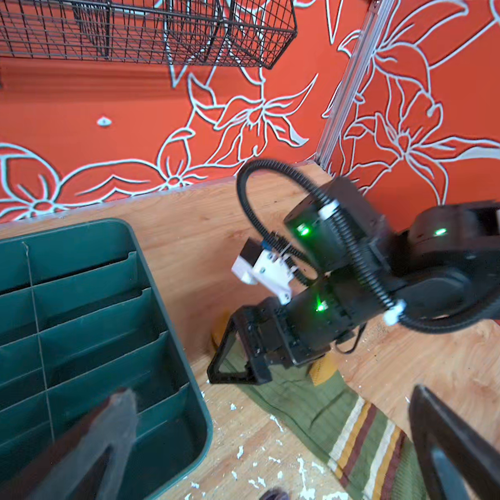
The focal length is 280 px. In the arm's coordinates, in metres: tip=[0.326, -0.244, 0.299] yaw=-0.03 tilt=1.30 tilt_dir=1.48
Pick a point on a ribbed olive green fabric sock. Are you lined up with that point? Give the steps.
Ribbed olive green fabric sock: pixel (342, 428)
Where the gripper would land if lowered vertically: below the picture
Offset right in the picture ≈ 0.163 m
Offset up in the picture ≈ 0.076 m
Picture right, in the arm's axes = (cos(yaw), sin(yaw)) = (cos(-0.03), sin(-0.03)) = (1.000, -0.030)
Picture up, in the arm's axes = (-sin(yaw), cos(yaw)) = (0.030, 1.000)
Move = offset right × picture right + offset up × picture up = 0.163 × (1.000, -0.030) + 0.076 × (0.030, 1.000) = (0.165, 0.071) m
Goal = tip + move = (0.326, -0.244) + (0.165, 0.071) = (0.491, -0.173) m
Length of the move = √(0.165² + 0.071²) = 0.180 m
Lined up (within 0.02 m)? 0.180 ≥ 0.02, so no
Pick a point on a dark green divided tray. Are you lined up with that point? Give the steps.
Dark green divided tray: pixel (11, 328)
Where the gripper would land if lowered vertically: below the picture
Offset right in the picture ≈ -0.248 m
Offset up in the picture ≈ 0.146 m
Picture right, in the arm's axes = (cos(yaw), sin(yaw)) = (cos(-0.03), sin(-0.03)) = (1.000, -0.030)
Picture up, in the arm's axes = (-sin(yaw), cos(yaw)) = (0.030, 1.000)
Move = offset right × picture right + offset up × picture up = -0.248 × (1.000, -0.030) + 0.146 × (0.030, 1.000) = (-0.244, 0.153) m
Goal = tip + move = (0.326, -0.244) + (-0.244, 0.153) = (0.082, -0.091) m
Length of the move = √((-0.244)² + 0.153²) = 0.288 m
Lined up (within 0.02 m)? 0.288 ≥ 0.02, so no
